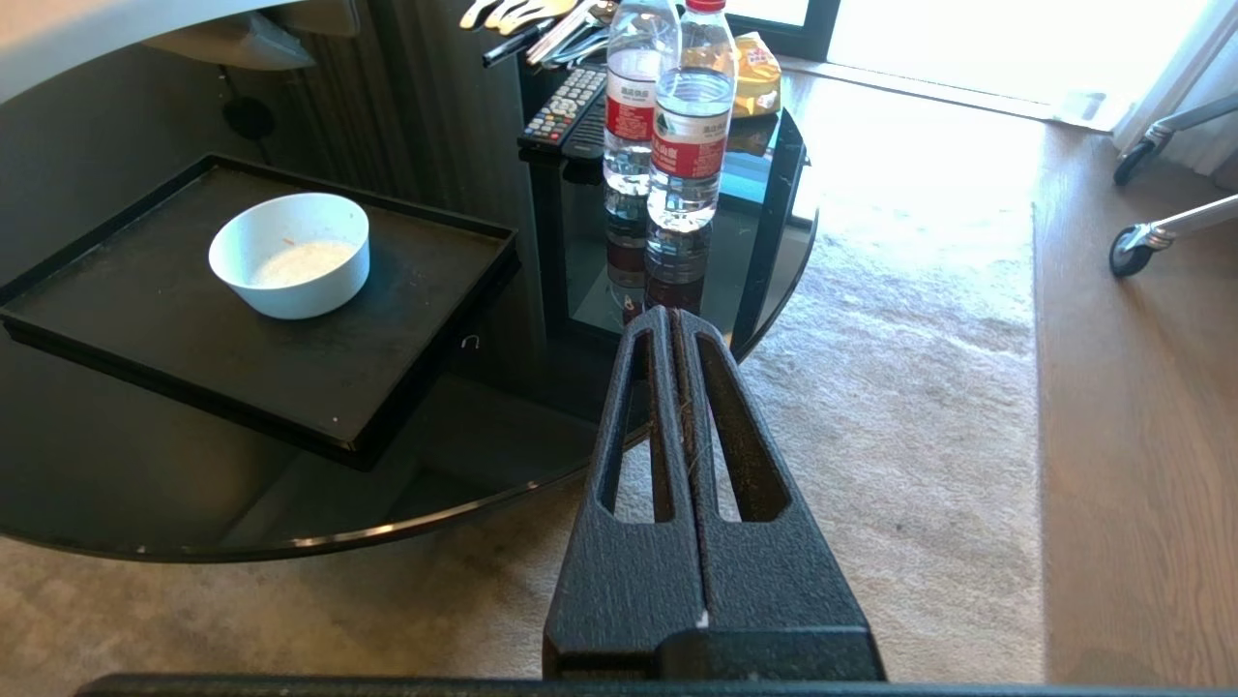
Is the bowl's width under 28 cm?
A. Yes B. No
-> A
Between the rug at pixel (892, 364) and the tray at pixel (122, 306), how far is it?
A. 53.5 cm B. 103.1 cm C. 198.4 cm
-> B
What's the depth to the rug?
A. 198.9 cm B. 706.7 cm C. 374.9 cm D. 105.5 cm
-> D
